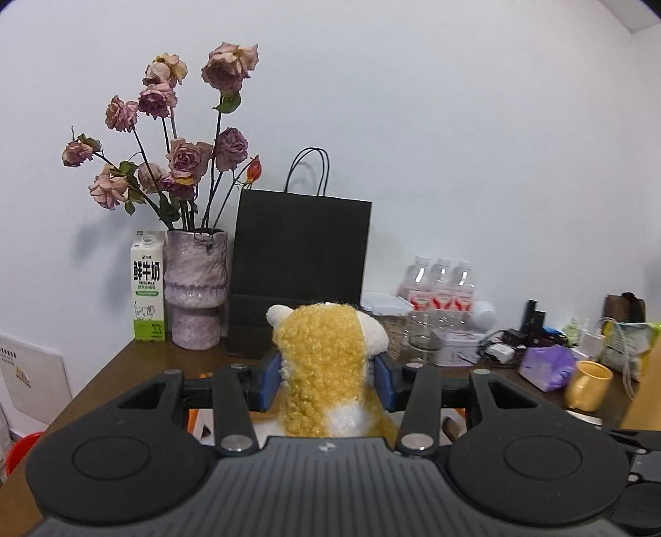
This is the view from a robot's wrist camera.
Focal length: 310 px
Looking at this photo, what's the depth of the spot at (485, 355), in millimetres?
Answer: 697 millimetres.
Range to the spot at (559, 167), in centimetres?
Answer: 74.4 centimetres.
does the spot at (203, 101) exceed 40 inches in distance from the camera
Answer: No.
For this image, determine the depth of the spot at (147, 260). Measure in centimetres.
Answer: 56.1 centimetres.
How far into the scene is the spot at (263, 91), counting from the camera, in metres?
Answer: 0.614 metres.
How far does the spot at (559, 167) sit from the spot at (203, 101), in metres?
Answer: 1.055 metres.
